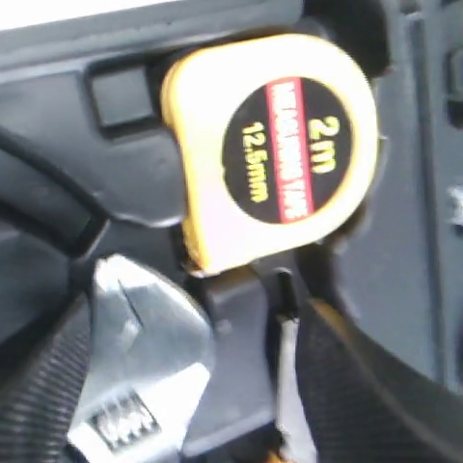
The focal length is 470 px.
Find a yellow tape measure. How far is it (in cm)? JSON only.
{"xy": [275, 145], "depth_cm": 13.6}
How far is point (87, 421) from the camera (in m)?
0.137
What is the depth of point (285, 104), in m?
0.134
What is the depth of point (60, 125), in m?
0.119
